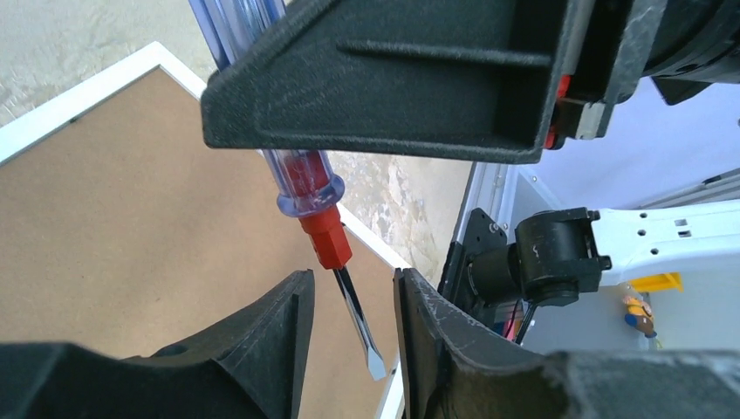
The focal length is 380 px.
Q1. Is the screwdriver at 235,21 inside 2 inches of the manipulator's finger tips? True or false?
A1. false

